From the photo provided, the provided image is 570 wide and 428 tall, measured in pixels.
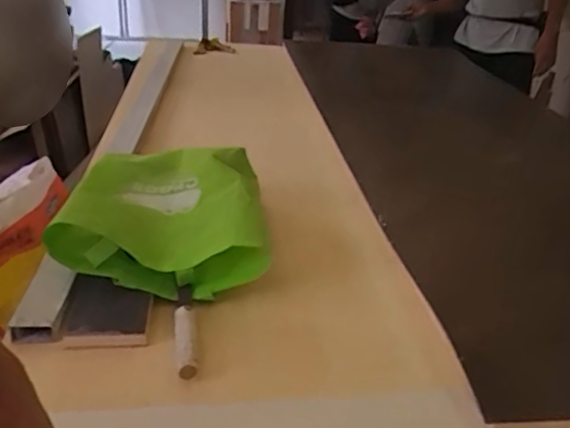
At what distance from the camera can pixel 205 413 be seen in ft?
1.98

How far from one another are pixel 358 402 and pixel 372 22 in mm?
2322

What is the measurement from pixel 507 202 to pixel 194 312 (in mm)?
922

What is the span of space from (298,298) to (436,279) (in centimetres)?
100.5

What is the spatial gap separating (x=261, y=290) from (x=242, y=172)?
0.760ft

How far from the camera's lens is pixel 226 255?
2.445 ft

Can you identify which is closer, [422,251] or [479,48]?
[422,251]

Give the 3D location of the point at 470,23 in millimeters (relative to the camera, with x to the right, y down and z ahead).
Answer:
(728, -746, 2244)

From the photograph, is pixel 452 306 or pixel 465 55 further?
pixel 465 55

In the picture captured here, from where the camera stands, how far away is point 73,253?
0.73 metres

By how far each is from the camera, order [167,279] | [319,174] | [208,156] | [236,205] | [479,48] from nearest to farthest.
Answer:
1. [167,279]
2. [236,205]
3. [208,156]
4. [319,174]
5. [479,48]

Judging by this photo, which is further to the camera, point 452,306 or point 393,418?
point 452,306

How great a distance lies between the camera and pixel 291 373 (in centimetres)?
66.5

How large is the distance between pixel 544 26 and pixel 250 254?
5.720 feet

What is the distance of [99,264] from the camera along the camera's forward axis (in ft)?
2.41

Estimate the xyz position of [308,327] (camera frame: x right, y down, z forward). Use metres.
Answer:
(0.030, 0.146, 0.736)

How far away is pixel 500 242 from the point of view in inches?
57.15

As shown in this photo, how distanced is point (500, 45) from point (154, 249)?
5.921 ft

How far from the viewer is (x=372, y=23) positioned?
2669mm

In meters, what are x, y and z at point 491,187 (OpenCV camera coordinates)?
(0.527, -0.069, 1.458)

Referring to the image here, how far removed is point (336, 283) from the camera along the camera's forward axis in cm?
81.0

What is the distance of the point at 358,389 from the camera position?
645 millimetres

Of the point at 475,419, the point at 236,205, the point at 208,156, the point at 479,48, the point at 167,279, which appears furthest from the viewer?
the point at 479,48
